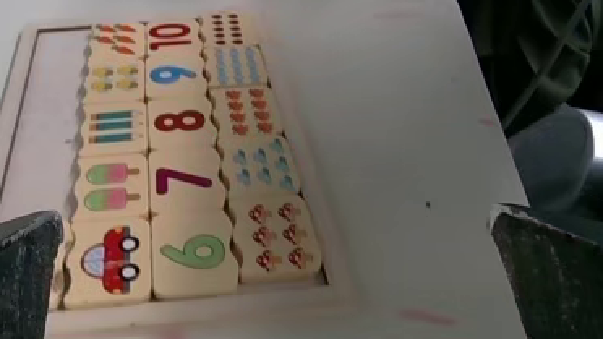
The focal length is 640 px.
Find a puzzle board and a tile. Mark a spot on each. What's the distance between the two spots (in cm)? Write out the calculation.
Puzzle board: pixel (154, 132), depth ≈ 26.1 cm
Tile: pixel (193, 261), depth ≈ 20.9 cm
Offset across the image ≈ 4.9 cm
Depth offset = 26.1 − 20.9 = 5.2 cm
Straight-line distance = √(offset across the image² + depth offset²) = √(4.9² + 5.2²) = 7.1 cm
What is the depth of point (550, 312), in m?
0.085
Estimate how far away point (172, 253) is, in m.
0.212
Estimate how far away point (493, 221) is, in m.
0.103
